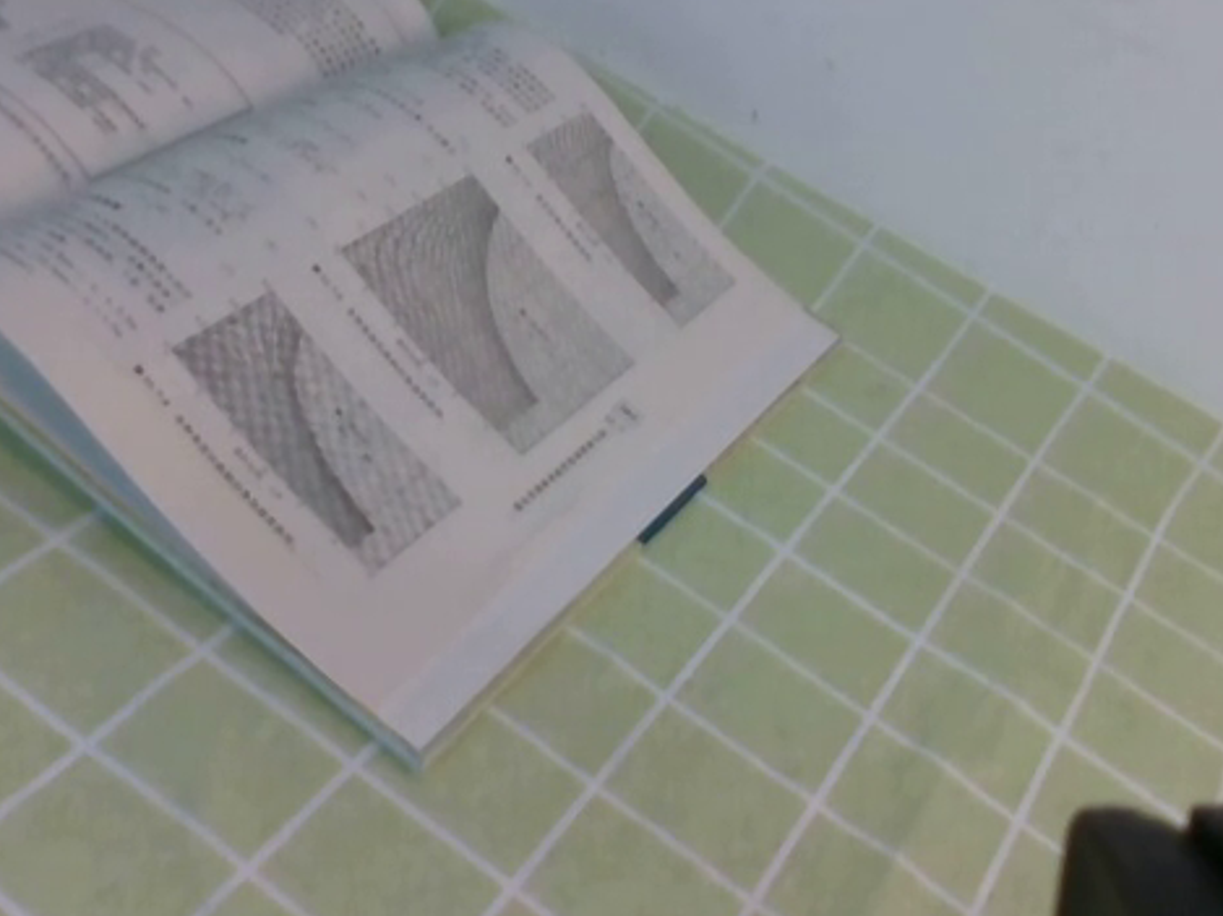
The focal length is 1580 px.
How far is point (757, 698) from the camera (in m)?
0.439
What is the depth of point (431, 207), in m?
0.498
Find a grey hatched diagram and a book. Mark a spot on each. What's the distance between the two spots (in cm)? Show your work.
Grey hatched diagram: pixel (264, 371), depth: about 42.9 cm
Book: pixel (350, 296), depth: about 46.1 cm
Gap across the image: about 3.1 cm
Depth gap = 46.1 - 42.9 = 3.2 cm
Distance = sqrt(gap across the image^2 + depth gap^2) = sqrt(3.1^2 + 3.2^2) = 4.5 cm
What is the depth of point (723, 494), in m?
0.493
